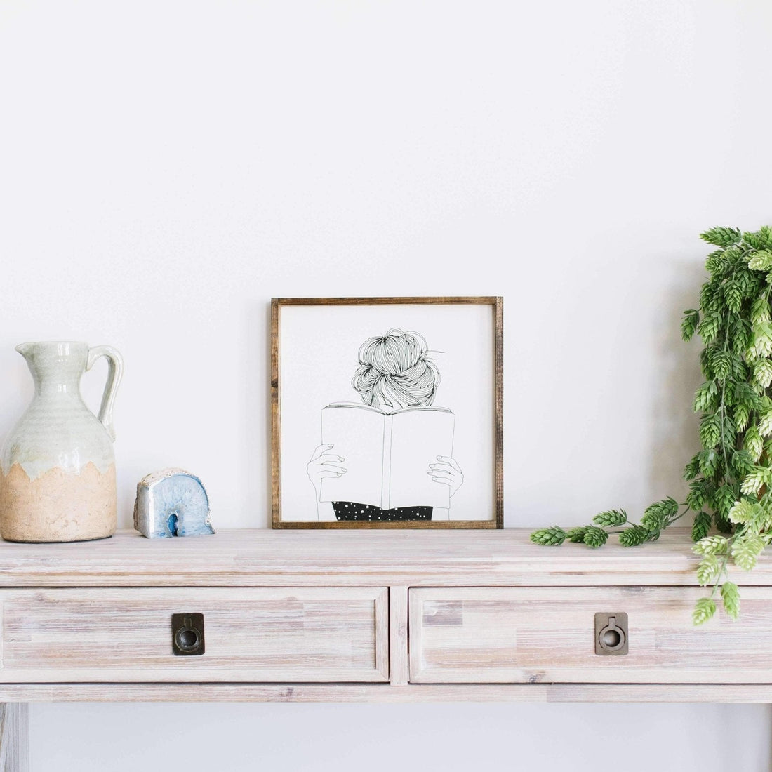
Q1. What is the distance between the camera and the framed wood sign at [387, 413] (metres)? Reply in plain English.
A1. From where the picture was taken, the framed wood sign at [387, 413] is about 1.616 m away.

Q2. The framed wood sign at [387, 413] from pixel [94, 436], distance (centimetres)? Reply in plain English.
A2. The framed wood sign at [387, 413] and pixel [94, 436] sit about 40.6 cm from each other.

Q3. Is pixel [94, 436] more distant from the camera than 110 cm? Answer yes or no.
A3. Yes.

